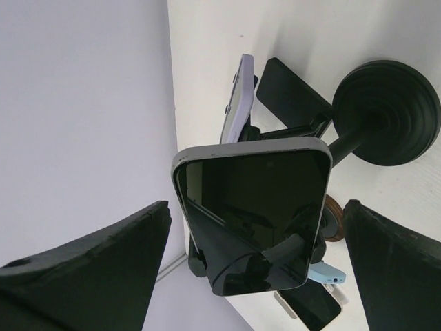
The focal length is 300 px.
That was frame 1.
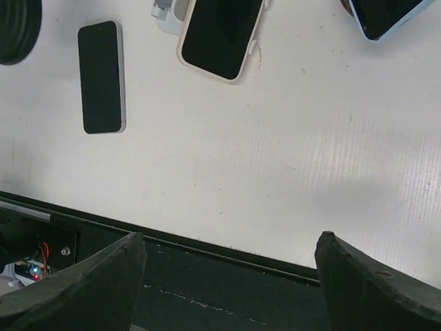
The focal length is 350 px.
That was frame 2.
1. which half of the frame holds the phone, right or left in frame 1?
Right
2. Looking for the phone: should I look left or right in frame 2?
Left
